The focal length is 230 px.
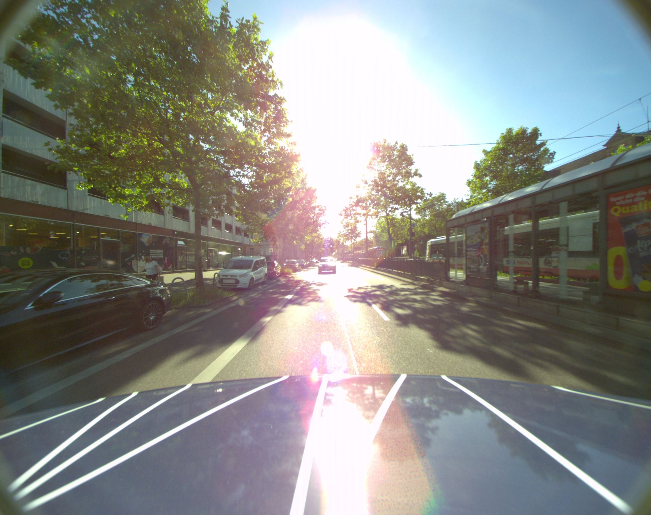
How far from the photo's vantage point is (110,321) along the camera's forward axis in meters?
4.26

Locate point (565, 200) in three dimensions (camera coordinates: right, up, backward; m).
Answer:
(5.05, 1.25, -4.83)

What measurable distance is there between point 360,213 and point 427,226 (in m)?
40.8

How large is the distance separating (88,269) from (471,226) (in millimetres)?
19552

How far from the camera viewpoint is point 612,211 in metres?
3.98

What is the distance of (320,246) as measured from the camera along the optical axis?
61.7m

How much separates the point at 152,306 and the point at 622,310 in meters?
9.34

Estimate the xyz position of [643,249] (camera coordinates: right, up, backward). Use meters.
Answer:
(5.01, 0.16, -3.62)

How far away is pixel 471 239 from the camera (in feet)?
25.9

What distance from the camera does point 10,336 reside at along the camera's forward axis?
2862 millimetres

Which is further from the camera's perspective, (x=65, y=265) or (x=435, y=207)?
(x=435, y=207)

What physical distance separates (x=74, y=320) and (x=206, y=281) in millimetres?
13410

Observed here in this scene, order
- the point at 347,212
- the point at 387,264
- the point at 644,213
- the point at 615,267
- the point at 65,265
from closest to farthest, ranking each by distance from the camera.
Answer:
the point at 644,213, the point at 615,267, the point at 65,265, the point at 387,264, the point at 347,212

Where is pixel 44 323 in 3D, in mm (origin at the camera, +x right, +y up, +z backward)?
(-4064, -910, -3294)

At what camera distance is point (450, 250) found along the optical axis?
959 centimetres

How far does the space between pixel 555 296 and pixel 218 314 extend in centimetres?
1017

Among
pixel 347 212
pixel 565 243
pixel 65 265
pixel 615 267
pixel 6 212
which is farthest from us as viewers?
pixel 347 212

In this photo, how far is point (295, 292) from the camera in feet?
38.1

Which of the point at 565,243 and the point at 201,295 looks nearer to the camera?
the point at 565,243

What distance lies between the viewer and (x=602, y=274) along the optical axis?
416cm

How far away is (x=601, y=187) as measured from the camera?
4.17m

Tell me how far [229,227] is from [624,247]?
4323 centimetres

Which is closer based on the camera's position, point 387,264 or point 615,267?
point 615,267
